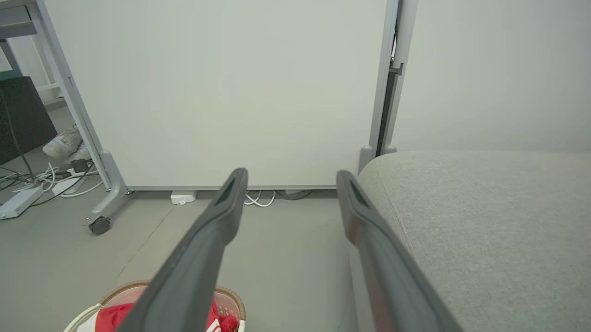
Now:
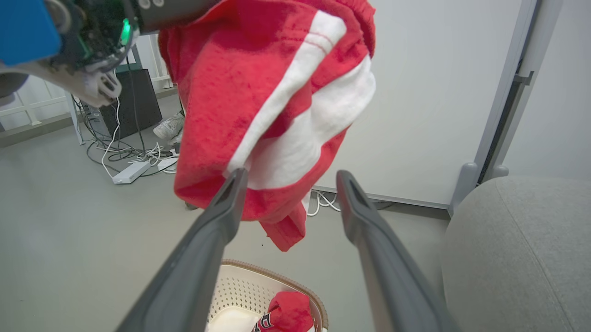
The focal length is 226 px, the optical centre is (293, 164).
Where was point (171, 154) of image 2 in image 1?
[69, 174]
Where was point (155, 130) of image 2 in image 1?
[45, 148]
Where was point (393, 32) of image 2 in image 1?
[283, 31]
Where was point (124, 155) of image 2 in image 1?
[8, 183]
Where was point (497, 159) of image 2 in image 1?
[386, 140]
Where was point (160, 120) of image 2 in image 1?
[54, 135]
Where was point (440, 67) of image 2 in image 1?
[329, 63]
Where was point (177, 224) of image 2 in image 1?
[82, 254]
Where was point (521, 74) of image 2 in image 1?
[394, 66]
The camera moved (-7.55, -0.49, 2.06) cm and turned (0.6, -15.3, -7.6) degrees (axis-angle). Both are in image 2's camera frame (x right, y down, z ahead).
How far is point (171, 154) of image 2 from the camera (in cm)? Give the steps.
Same point in image 1: (69, 174)
Lens distortion: too large to triangulate
Depth ≈ 134.2 cm
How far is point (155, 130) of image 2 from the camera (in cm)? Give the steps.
Same point in image 1: (45, 148)
Lens distortion: too large to triangulate
Depth ≈ 140.5 cm
